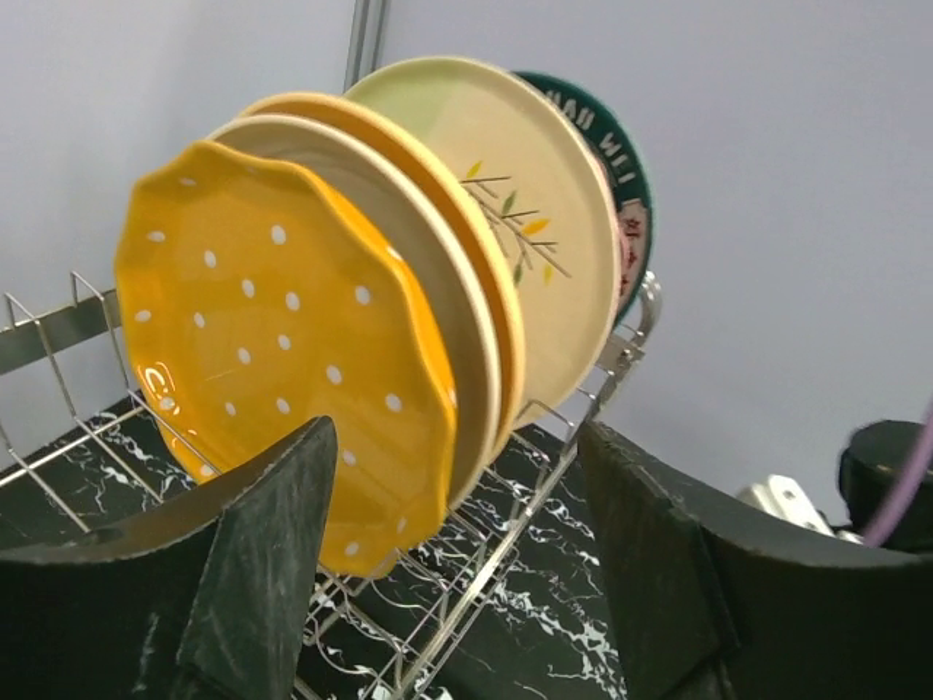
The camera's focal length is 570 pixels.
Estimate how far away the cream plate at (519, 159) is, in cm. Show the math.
Actual size ≈ 17.3 cm
Edges: (434, 59), (593, 362)
Apparent size = √((593 - 434)² + (362 - 59)²) = 342 px
Distance from the camera = focal length × actual size / apparent size = 570 × 17.3 / 342 = 28.8 cm
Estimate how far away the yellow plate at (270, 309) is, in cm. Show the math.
Actual size ≈ 18.6 cm
Edges: (150, 175), (423, 539)
Apparent size = √((423 - 150)² + (539 - 175)²) = 455 px
Distance from the camera = focal length × actual size / apparent size = 570 × 18.6 / 455 = 23.3 cm
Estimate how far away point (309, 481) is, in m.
0.117
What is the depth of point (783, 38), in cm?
50.7
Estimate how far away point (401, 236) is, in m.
0.208
